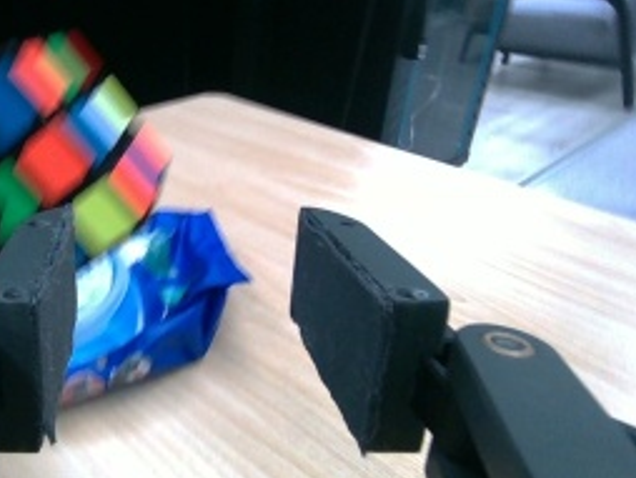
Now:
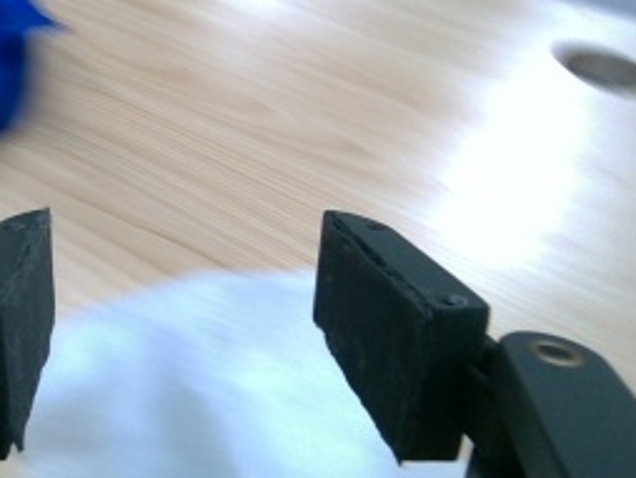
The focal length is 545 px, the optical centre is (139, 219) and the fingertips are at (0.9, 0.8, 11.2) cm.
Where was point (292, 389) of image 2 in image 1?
out of view
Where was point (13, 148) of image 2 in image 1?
[201, 379]
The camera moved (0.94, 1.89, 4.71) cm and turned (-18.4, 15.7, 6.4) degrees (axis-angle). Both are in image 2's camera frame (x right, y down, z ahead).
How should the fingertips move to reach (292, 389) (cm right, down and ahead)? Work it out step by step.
In image 1: out of view, so can't triangulate
Estimated depth ≈ 16.4 cm
Right of the camera = (x - centre x) · depth / focal length = (292 - 139) · 16.4 / 545 = 4.6 cm
Down from the camera = (y - centre y) · depth / focal length = (389 - 219) · 16.4 / 545 = 5.1 cm
From the fingertips = (right, down, depth) - fingertips = (4.6, 5.1, 16.4) - (0.9, 0.8, 11.2) = (3.7, 4.3, 5.2) cm
Would closing now pinch that exact spot? no
